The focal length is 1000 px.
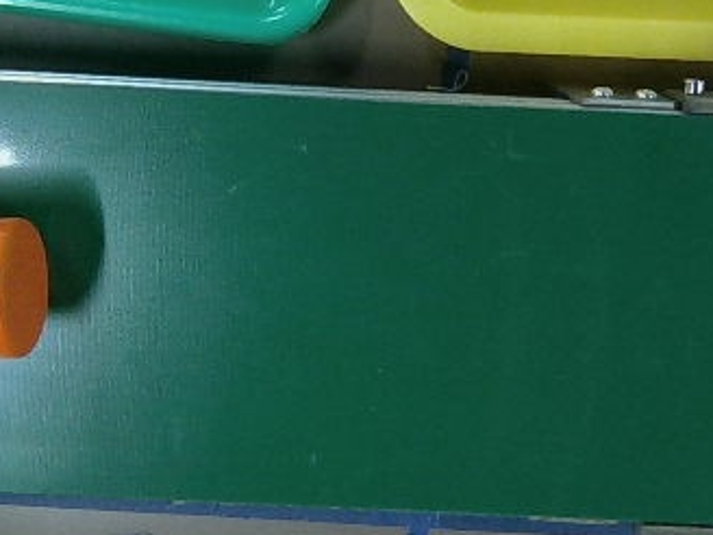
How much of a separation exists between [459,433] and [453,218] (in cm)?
7.9

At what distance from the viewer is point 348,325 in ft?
1.165

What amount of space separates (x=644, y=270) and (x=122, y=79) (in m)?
0.190

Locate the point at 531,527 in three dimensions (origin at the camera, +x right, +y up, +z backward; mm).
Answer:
(77, -114, -453)

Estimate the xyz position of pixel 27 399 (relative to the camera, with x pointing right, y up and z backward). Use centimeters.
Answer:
(-11.7, -4.7, -36.8)

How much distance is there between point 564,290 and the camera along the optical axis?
349mm

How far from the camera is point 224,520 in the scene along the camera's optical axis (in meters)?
0.457

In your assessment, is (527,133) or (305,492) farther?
(305,492)

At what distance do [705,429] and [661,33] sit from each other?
5.70 inches

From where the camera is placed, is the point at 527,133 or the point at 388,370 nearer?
the point at 527,133

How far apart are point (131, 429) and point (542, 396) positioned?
14.7cm

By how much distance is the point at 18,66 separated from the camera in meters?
0.400

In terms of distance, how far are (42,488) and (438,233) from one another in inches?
6.75

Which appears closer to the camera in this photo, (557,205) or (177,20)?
(557,205)

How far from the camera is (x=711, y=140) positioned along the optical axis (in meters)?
0.333

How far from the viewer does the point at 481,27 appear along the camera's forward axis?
363 millimetres

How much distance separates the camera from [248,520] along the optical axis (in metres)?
0.456

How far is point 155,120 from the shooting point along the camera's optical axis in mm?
337

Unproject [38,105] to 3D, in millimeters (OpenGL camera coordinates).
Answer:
(-107, 54, -337)

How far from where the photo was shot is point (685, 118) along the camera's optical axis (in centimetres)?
33.1

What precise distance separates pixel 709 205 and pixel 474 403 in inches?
4.21
